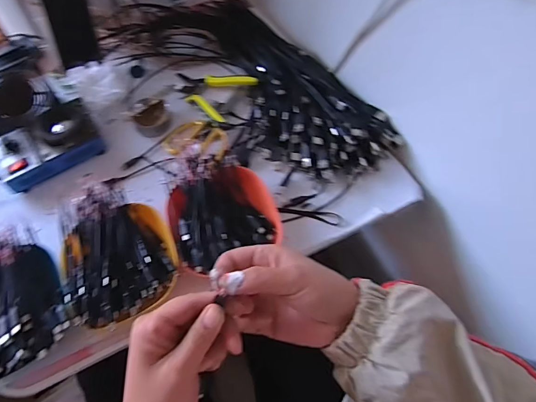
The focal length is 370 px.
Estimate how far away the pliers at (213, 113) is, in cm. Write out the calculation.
Edges: (177, 77), (257, 80)
True size across the line of sight ≈ 13.4 cm
Size in pixels = √((257 − 177)² + (80 − 77)²) = 80 px
Distance from the camera = focal length × true size ÷ size in pixels = 370 × 13.4 ÷ 80 = 62.0 cm
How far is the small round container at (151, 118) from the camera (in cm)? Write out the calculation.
Edges: (130, 117), (172, 117)
True size across the line of sight ≈ 6.9 cm
Size in pixels = 172 − 130 = 42 px
Distance from the camera = focal length × true size ÷ size in pixels = 370 × 6.9 ÷ 42 = 60.8 cm
